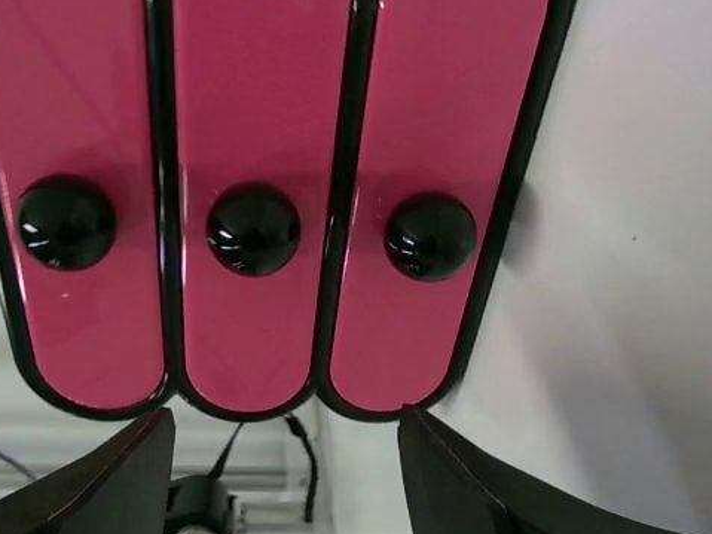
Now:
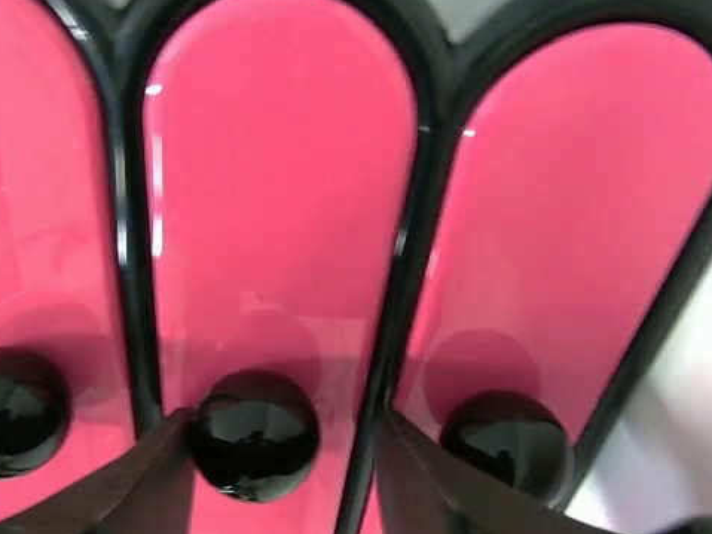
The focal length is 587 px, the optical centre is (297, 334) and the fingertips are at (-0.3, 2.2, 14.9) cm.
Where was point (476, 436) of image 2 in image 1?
[410, 220]
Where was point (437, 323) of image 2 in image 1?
[375, 146]
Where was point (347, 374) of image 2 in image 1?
[315, 186]
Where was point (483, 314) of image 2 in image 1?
[406, 138]
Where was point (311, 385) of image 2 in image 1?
[291, 193]
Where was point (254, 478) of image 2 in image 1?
[254, 251]
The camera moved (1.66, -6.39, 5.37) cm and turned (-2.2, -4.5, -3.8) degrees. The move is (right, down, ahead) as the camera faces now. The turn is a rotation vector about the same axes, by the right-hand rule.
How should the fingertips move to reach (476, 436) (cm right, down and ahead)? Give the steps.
Match in image 1: (410, 220)
Lens distortion: small
With the camera's turn undone = (410, 220) rotated by (2.2, 4.5, 3.8) degrees = (468, 204)
Parallax in y = 204 − 436 = -232 px
Pixels from centre = 204 − 334 = -130 px
Depth = (focal length × move down − pixels from centre × move ahead) / parallax = (587 × (-6.39) − (-130) × 5.37) / (-232) = (-3750.93 − (-698.1)) / (-232) = -3052.83 / (-232) = 13.2 cm
Right of the camera = (x − centre x) × depth / focal length = (476 − 297) × 13.2 / 587 = 4.0 cm
Down from the camera = (y − centre y) × depth / focal length = (436 − 334) × 13.2 / 587 = 2.3 cm
From the fingertips = (right, down, depth) − fingertips = (4.0, 2.3, 13.2) − (-0.3, 2.2, 14.9) = (4.3, 0.1, -1.7) cm
Between the fingers? maybe
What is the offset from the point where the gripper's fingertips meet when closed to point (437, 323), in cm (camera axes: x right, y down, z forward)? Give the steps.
Match in image 1: (375, 146)
Lens distortion: small
With the camera's turn undone = (375, 146) rotated by (2.2, 4.5, 3.8) degrees = (437, 125)
Parallax in y = 125 − 323 = -198 px
Pixels from centre = 125 − 334 = -209 px
Depth = (focal length × move down − pixels from centre × move ahead) / parallax = (587 × (-6.39) − (-209) × 5.37) / (-198) = (-3750.93 − (-1122.33)) / (-198) = -2628.6 / (-198) = 13.3 cm
Right of the camera = (x − centre x) × depth / focal length = (437 − 297) × 13.3 / 587 = 3.2 cm
Down from the camera = (y − centre y) × depth / focal length = (323 − 334) × 13.3 / 587 = -0.2 cm
From the fingertips = (right, down, depth) − fingertips = (3.2, -0.2, 13.3) − (-0.3, 2.2, 14.9) = (3.5, -2.4, -1.6) cm
Between the fingers? no
